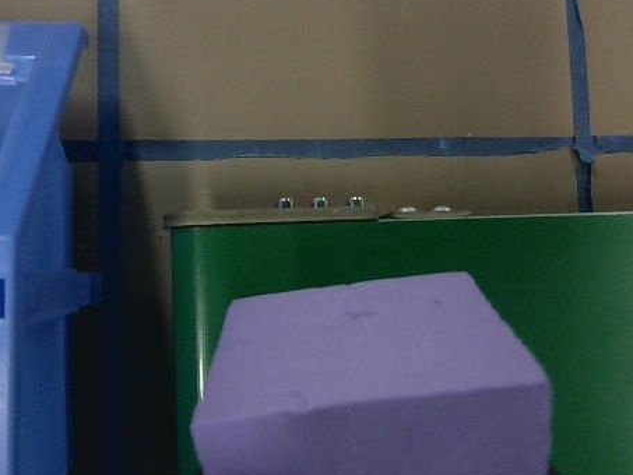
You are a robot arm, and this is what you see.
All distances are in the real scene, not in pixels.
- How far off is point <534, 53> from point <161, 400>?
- around 0.259m
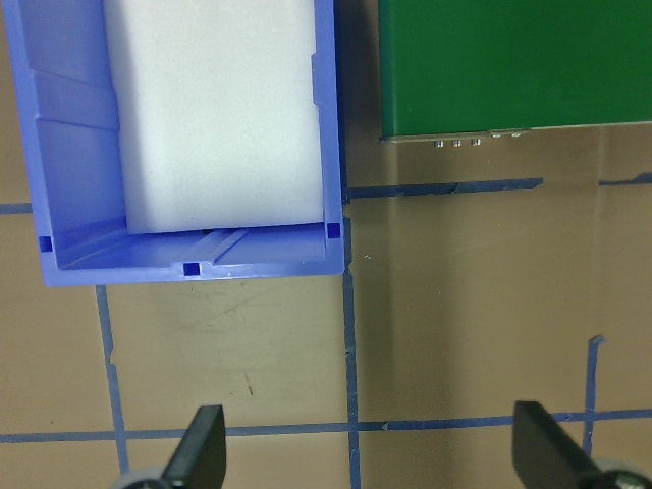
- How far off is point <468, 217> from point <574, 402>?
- around 0.222m
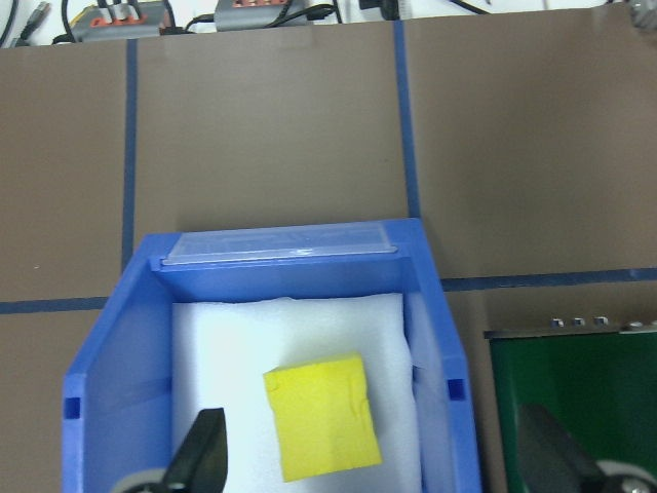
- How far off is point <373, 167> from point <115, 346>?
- around 0.239m
